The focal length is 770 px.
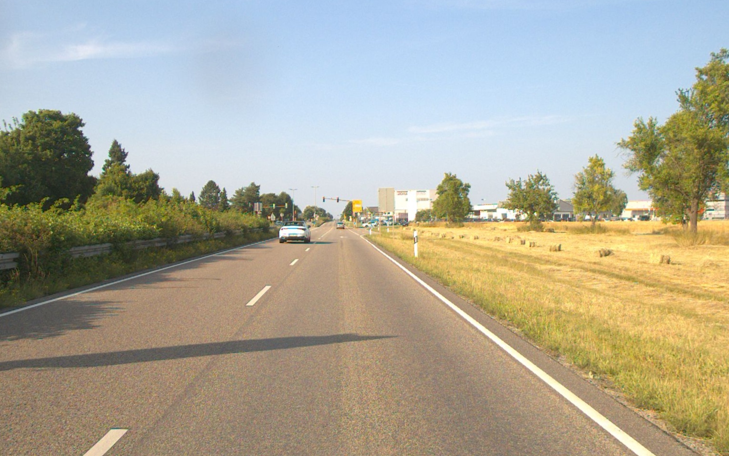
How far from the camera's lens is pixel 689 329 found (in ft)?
41.3

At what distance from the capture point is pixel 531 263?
105ft

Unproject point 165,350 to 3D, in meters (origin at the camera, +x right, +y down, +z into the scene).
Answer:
(-2.31, 1.35, 8.95)

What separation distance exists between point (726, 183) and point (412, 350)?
36.3 m

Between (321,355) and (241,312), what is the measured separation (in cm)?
416

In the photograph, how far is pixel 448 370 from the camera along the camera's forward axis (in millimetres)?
7958

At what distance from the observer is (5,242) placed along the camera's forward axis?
1483cm

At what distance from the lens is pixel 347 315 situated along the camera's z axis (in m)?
12.3

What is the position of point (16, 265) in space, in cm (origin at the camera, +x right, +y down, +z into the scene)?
(-697, 72, 1544)

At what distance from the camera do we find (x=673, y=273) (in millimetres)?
24757

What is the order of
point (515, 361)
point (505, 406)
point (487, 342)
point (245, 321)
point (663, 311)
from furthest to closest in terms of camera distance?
point (663, 311), point (245, 321), point (487, 342), point (515, 361), point (505, 406)

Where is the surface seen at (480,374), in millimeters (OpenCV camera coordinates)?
(1160, 1389, 7722)

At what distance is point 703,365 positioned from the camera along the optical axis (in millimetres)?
8355

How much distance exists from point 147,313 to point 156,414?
21.7ft

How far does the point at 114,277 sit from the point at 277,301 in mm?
6883

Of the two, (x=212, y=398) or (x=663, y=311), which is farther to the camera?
(x=663, y=311)

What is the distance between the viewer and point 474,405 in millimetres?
6316

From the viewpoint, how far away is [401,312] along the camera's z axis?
12802 mm

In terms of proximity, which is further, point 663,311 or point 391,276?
point 391,276

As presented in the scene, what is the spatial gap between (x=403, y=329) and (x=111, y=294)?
7.17 metres

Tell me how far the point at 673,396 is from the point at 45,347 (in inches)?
269

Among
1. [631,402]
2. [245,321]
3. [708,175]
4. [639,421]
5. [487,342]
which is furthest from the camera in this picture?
[708,175]

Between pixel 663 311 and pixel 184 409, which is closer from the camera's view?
pixel 184 409
